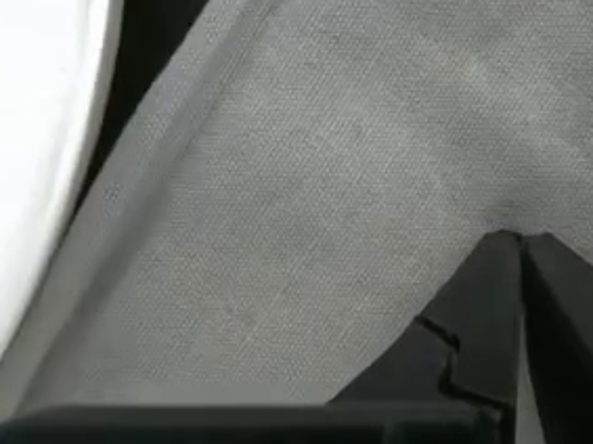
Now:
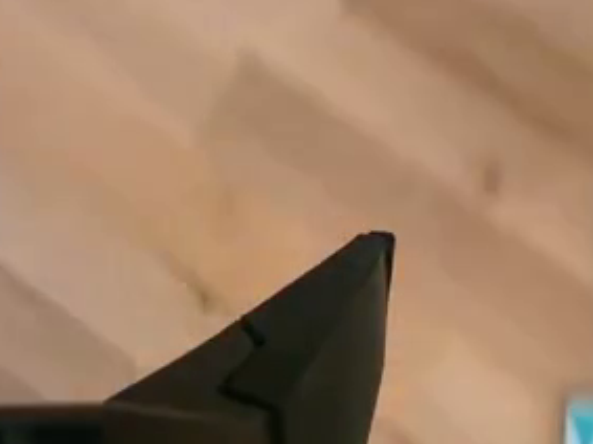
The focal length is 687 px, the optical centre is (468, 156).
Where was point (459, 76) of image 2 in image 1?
out of view
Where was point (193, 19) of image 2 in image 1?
out of view
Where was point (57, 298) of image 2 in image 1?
out of view
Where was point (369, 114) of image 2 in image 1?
out of view
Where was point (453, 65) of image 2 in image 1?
out of view
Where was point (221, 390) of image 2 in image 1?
on the gripper
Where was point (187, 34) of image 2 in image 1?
out of view
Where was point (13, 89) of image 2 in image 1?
out of view
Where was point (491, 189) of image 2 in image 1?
out of view
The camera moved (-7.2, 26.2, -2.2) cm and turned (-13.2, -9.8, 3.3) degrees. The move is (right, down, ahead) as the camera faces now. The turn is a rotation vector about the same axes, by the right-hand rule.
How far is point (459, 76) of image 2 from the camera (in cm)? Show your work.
In image 1: out of view, so can't triangulate
Estimated depth ≈ 21.6 cm
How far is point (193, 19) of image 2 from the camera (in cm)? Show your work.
In image 1: out of view, so can't triangulate
Estimated depth ≈ 22.7 cm
